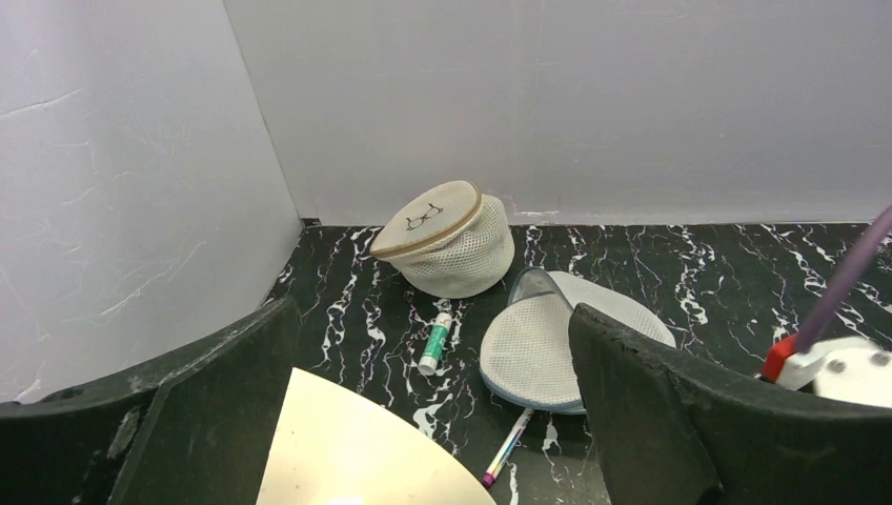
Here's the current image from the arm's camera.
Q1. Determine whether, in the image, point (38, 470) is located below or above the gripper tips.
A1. Point (38, 470) appears below the gripper tips in the image.

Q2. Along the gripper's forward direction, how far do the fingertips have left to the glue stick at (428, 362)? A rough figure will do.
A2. Close to 15 cm.

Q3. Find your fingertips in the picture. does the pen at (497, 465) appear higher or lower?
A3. The pen at (497, 465) is lower in the picture.

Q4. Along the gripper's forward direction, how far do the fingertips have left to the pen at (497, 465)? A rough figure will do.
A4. Close to 4 cm.

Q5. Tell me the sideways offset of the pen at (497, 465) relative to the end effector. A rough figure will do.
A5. Around 6 cm to the right.

